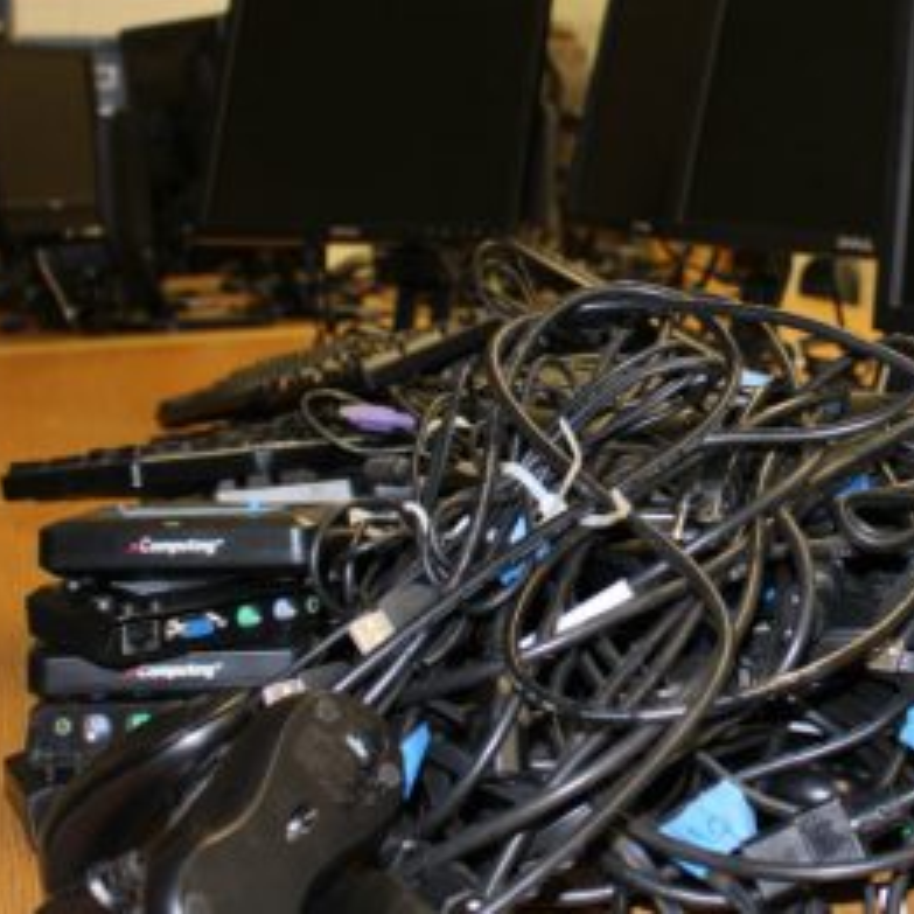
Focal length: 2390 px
Input: Find the depth of the keyboard near [183, 464]. I need it in cm. Number only.
Output: 126.7
Input: Find the depth of the computer mouse near [134, 786]. I need it in cm. Number only.
Output: 88.0
Input: Find the depth of the ncomputing device near [183, 541]. I need it in cm. Number only.
Output: 102.1
Input: Find the depth of the point at [218, 467]. I need it in cm. Number only.
Output: 126.1
Input: Find the depth of the point at [330, 460]. I need it in cm. Number only.
Output: 129.4
Input: Find the depth of the point at [152, 670]. I need it in cm. Number only.
Output: 102.0
Input: Estimate the camera's range to the point at [285, 730]. I need it in cm. Number only.
Output: 84.3
Input: Between the point at [152, 670] and the computer mouse near [134, 786], what's the distance (cm)? Number only.
Output: 14.6
